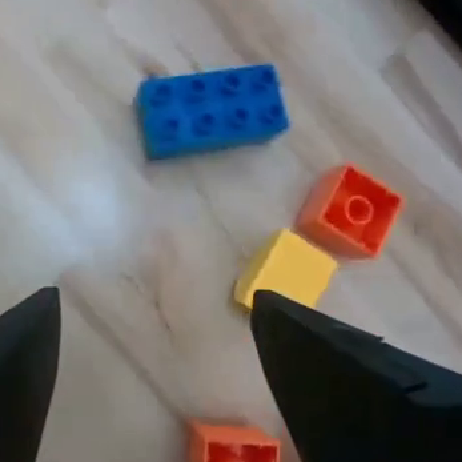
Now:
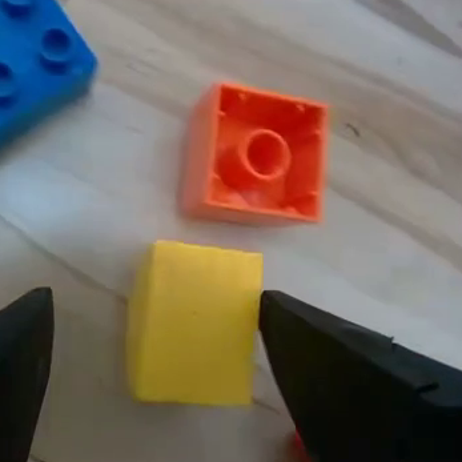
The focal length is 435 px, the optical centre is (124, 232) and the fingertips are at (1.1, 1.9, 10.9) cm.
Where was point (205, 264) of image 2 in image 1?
[305, 253]
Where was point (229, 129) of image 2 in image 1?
[343, 190]
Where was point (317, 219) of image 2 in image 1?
[375, 256]
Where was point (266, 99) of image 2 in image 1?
[371, 182]
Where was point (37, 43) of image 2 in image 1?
[266, 108]
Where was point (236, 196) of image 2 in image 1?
[333, 227]
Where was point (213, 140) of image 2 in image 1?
[334, 191]
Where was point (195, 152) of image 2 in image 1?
[317, 195]
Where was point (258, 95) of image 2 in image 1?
[367, 178]
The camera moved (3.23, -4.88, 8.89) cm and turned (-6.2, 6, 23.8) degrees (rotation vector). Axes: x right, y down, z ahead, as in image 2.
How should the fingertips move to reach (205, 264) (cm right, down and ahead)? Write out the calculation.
Match in image 1: (305, 253)
Lens distortion: small
Without the rotation = (305, 253) rotated by (6.2, -6, -23.8) degrees = (240, 144)
Disparity in y = 144 − 264 = -120 px
Pixels from centre = 144 − 232 = -88 px
Depth = (focal length × move down − pixels from centre × move ahead) ÷ disparity = (435 × (-4.88) − (-88) × 8.89) ÷ (-120) = (-2122.8 − (-782.32)) ÷ (-120) = -1340.48 ÷ (-120) = 11.2 cm
Right of the camera = (x − centre x) × depth ÷ focal length = (205 − 124) × 11.2 ÷ 435 = 2.1 cm
Down from the camera = (y − centre y) × depth ÷ focal length = (264 − 232) × 11.2 ÷ 435 = 0.8 cm
From the fingertips = (right, down, depth) − fingertips = (2.1, 0.8, 11.2) − (1.1, 1.9, 10.9) = (1.0, -1.1, 0.3) cm
Between the fingers? maybe
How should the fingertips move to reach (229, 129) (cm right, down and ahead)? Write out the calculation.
Match in image 1: (343, 190)
Lens distortion: small
Without the rotation = (343, 190) rotated by (6.2, -6, -23.8) degrees = (251, 71)
Disparity in y = 71 − 129 = -58 px
Pixels from centre = 71 − 232 = -161 px
Depth = (focal length × move down − pixels from centre × move ahead) ÷ disparity = (435 × (-4.88) − (-161) × 8.89) ÷ (-58) = (-2122.8 − (-1431.29)) ÷ (-58) = -691.51 ÷ (-58) = 11.9 cm
Right of the camera = (x − centre x) × depth ÷ focal length = (229 − 124) × 11.9 ÷ 435 = 2.9 cm
Down from the camera = (y − centre y) × depth ÷ focal length = (129 − 232) × 11.9 ÷ 435 = -2.8 cm
From the fingertips = (right, down, depth) − fingertips = (2.9, -2.8, 11.9) − (1.1, 1.9, 10.9) = (1.8, -4.7, 1.0) cm
Between the fingers? no
